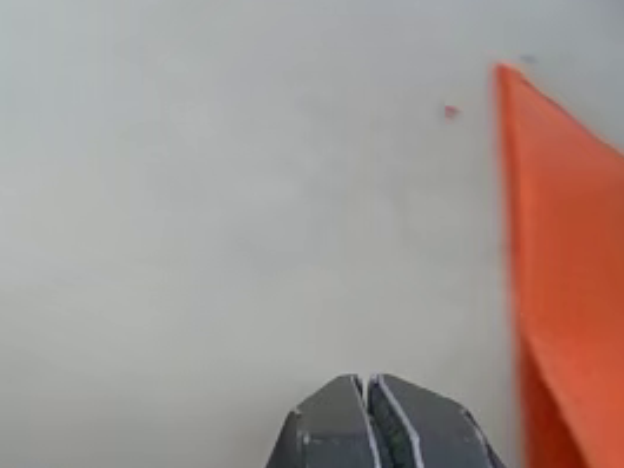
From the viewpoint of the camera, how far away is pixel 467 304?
0.409 ft

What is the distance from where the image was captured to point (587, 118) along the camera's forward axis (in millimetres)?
155

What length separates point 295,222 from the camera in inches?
5.26

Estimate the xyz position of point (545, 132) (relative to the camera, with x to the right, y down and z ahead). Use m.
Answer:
(0.037, -0.016, 0.151)

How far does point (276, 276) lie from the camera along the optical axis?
4.97 inches

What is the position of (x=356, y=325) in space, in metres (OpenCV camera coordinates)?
(0.006, 0.012, 0.121)

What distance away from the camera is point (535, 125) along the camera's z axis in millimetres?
152

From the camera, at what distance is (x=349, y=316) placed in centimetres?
12.2

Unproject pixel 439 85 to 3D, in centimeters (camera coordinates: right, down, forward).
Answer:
(2.1, -2.4, 15.8)

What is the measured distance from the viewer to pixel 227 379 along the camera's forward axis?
0.114m

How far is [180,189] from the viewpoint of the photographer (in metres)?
0.136

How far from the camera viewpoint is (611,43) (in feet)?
0.560
